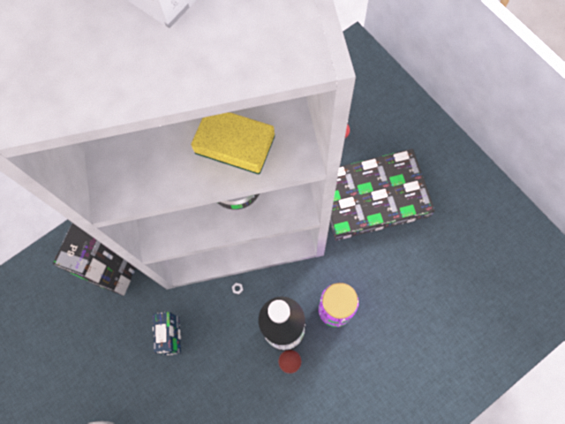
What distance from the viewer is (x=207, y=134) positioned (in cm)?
65.8

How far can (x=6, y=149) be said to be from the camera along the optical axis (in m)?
0.453

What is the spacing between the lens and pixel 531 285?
1.066 m

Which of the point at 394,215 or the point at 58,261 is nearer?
the point at 58,261

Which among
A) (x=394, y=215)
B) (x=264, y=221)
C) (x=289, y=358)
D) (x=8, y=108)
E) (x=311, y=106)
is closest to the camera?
(x=8, y=108)

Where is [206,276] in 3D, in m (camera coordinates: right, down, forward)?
(-0.152, 0.127, 1.077)

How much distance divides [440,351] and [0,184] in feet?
5.649

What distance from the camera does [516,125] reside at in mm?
1070

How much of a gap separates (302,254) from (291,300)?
21.5 cm

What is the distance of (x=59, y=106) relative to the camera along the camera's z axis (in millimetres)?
461

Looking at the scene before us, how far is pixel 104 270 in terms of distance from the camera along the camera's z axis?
0.957 m

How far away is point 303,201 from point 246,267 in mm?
253

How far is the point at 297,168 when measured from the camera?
0.671 meters

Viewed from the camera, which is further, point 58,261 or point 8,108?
point 58,261

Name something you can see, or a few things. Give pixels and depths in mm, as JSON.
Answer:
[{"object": "sponge", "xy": [234, 140], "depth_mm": 654}, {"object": "jar", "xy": [338, 305], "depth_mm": 938}]

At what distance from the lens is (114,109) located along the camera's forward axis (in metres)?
0.458

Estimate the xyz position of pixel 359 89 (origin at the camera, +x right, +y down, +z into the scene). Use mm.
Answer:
(172, -272, 1209)

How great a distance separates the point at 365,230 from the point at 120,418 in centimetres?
58.8
